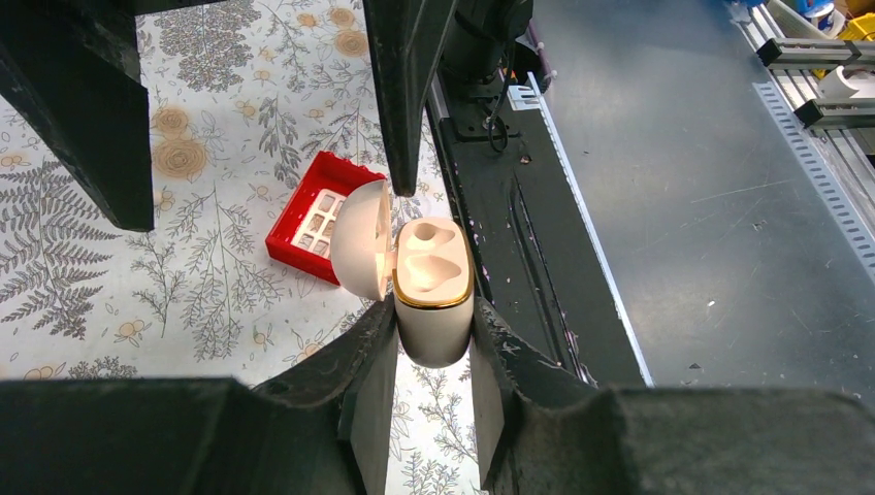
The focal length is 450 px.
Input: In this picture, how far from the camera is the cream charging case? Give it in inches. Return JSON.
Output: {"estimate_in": 5.0}
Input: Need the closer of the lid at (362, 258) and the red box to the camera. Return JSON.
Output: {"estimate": "lid"}
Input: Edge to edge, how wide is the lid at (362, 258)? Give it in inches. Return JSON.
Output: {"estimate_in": 0.7}
